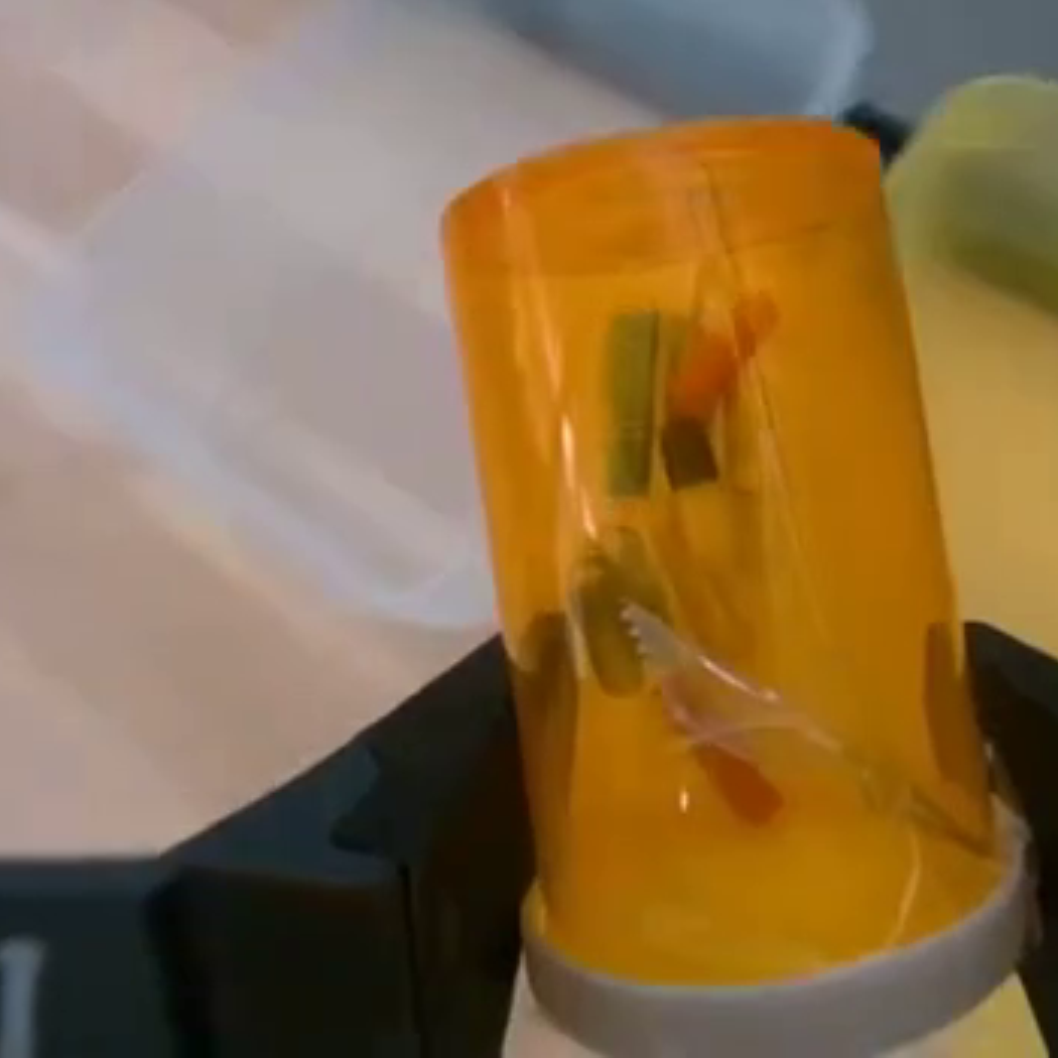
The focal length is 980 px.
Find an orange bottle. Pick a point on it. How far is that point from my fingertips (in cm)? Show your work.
Where the fingertips would meet: at (763, 683), depth ≈ 10.9 cm
Orange bottle: at (717, 545), depth ≈ 7.3 cm
Forward = object depth - fingertip depth = 7.3 - 10.9 = -3.6 cm
Right of the fingertips ≈ -0.7 cm
Down from the fingertips ≈ -1.6 cm
Straight-line distance = √(forward² + right² + down²) = √((-3.6)² + (-0.7)² + (-1.6)²) = 4.0 cm
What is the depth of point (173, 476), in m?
0.28
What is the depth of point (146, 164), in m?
0.32
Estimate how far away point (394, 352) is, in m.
0.28
